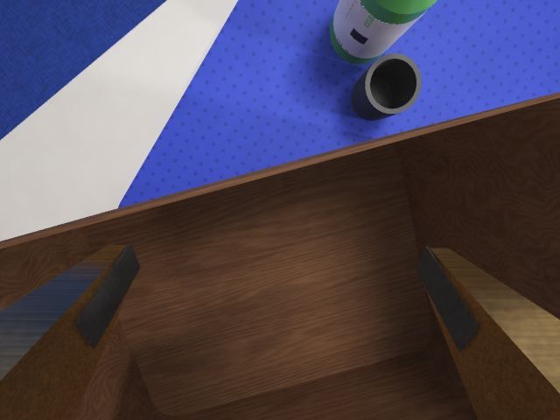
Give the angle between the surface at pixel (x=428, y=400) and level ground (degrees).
90°
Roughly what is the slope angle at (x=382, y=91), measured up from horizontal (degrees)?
0°
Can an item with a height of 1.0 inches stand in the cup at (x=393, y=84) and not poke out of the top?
Yes
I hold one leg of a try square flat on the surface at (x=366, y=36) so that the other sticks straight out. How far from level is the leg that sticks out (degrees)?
0°
